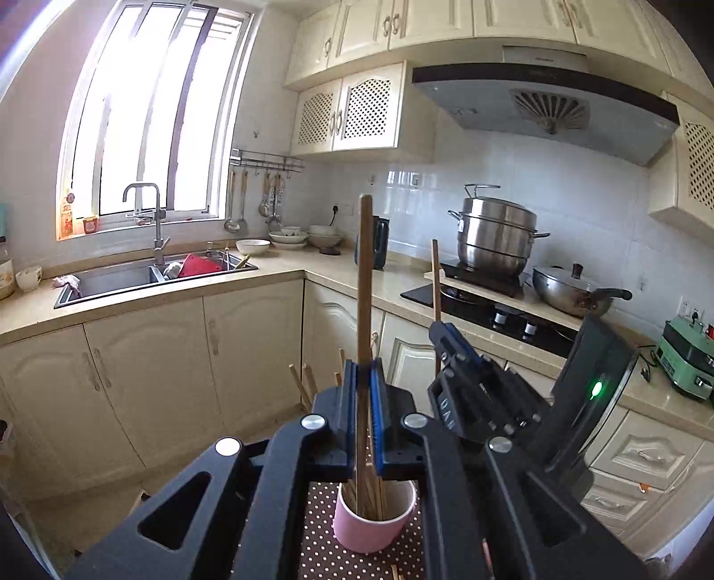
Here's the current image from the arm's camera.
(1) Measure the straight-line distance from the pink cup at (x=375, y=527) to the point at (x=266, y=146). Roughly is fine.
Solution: 165 centimeters
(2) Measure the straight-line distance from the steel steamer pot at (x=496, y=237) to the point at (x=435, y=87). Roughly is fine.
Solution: 56 centimeters
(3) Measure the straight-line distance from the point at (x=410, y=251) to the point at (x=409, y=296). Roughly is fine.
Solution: 60 centimeters
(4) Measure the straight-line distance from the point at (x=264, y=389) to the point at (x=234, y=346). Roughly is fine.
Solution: 29 centimeters
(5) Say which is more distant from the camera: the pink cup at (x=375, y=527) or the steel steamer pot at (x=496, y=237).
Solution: the steel steamer pot
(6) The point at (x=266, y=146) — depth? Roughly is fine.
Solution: 131 centimeters
